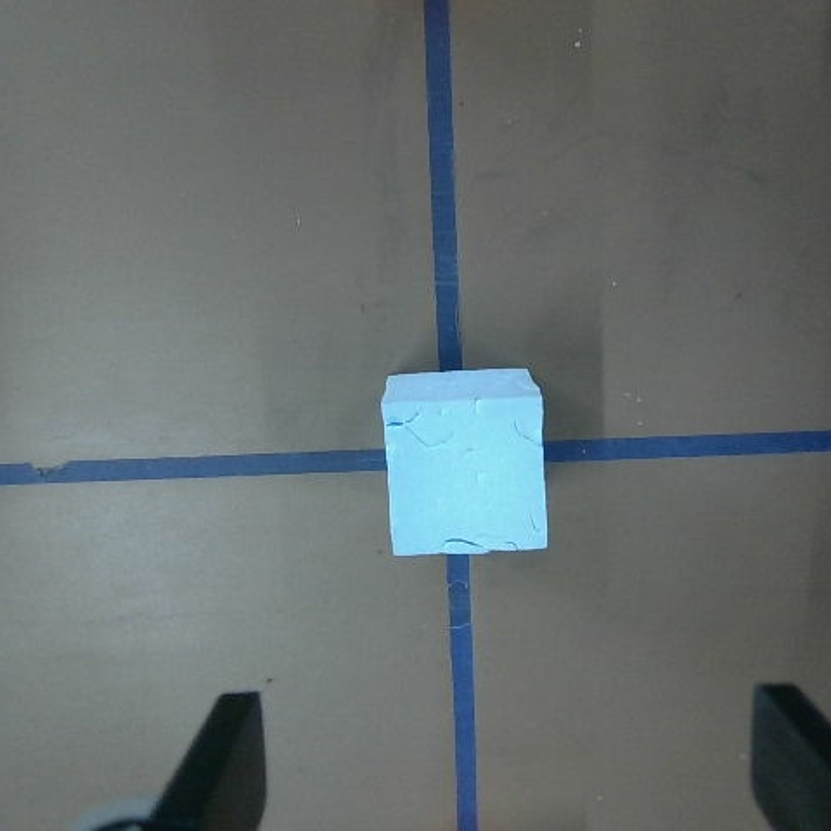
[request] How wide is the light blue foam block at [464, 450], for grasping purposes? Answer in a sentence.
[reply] The width of the light blue foam block at [464, 450] is 5.8 cm.
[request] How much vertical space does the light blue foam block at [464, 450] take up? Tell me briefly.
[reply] The light blue foam block at [464, 450] stands 6.1 cm high.
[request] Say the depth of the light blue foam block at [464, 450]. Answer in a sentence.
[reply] The camera depth at the light blue foam block at [464, 450] is 29.8 cm.
